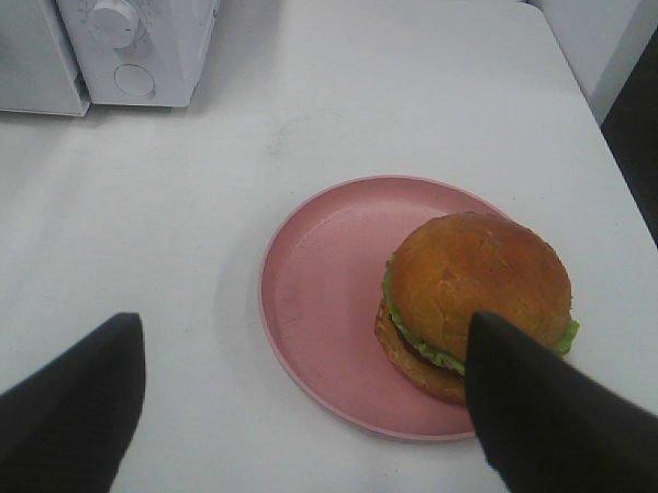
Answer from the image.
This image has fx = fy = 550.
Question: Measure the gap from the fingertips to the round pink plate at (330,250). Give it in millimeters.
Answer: 308 millimeters

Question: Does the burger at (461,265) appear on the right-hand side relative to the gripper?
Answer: Yes

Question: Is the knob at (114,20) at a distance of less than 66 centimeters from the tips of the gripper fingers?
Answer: Yes

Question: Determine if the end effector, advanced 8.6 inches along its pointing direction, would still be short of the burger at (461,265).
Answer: No

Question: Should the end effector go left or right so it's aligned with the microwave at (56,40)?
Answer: Left

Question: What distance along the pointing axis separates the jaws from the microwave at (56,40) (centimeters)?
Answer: 39.3 centimeters

